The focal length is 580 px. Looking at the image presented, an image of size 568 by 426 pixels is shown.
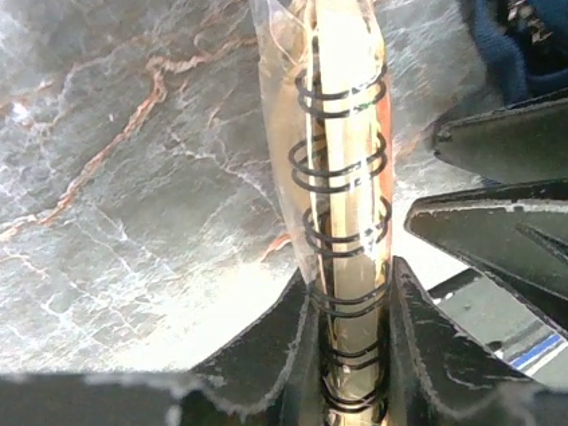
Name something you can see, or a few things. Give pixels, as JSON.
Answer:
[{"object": "wire-bound notebook", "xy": [335, 116]}]

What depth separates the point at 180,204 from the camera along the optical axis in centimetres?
17.3

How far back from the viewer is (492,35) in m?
0.19

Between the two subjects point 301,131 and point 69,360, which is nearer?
point 301,131

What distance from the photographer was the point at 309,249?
10.0 centimetres

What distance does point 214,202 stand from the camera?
0.18 metres

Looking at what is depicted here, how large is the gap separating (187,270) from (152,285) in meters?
0.01

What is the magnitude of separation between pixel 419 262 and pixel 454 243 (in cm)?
5.1

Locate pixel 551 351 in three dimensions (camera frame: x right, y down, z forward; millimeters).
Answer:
(133, 69, 276)

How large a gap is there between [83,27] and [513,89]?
0.462 ft

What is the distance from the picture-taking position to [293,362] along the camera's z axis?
3.33 inches

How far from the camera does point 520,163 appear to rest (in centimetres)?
19.0

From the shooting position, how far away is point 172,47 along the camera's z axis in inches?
6.17

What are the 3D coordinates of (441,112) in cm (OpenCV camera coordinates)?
(5.7, -3.6, 20.3)

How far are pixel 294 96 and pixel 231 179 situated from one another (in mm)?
90

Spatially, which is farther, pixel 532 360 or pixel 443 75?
pixel 532 360

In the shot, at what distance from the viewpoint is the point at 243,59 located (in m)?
0.17

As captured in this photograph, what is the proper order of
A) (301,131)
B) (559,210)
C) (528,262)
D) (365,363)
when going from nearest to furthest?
(301,131) → (365,363) → (559,210) → (528,262)
